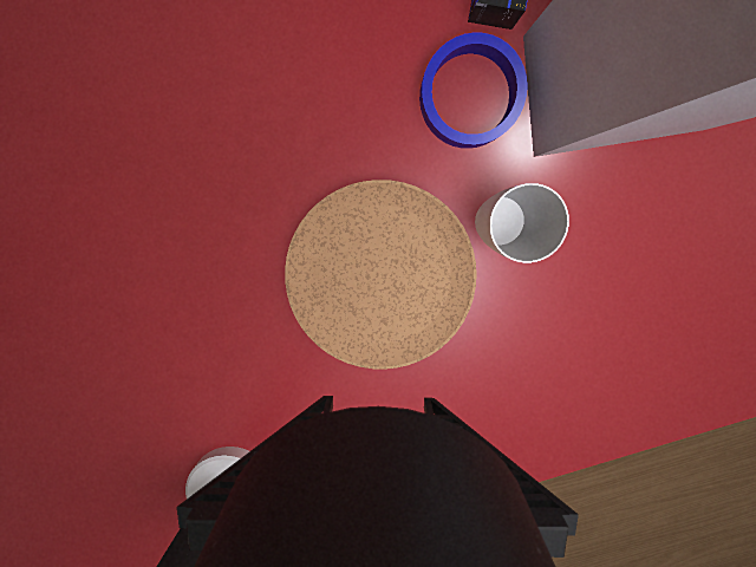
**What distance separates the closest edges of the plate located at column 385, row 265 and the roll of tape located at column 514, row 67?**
~5.0cm

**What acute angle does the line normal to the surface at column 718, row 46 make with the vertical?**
~90°

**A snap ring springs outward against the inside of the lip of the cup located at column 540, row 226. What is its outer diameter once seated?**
~6.0cm

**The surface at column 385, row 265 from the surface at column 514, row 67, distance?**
~21.2cm

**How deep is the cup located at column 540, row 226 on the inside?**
~8.1cm

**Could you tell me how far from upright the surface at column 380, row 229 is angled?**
~90°

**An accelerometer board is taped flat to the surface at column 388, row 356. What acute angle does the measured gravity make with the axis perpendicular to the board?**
~28°

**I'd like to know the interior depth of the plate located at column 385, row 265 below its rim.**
~1.1cm

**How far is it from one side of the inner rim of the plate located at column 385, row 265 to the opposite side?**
~18.3cm

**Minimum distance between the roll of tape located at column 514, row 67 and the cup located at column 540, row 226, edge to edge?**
~4.7cm

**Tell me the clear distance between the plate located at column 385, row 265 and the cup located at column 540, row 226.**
~0.9cm

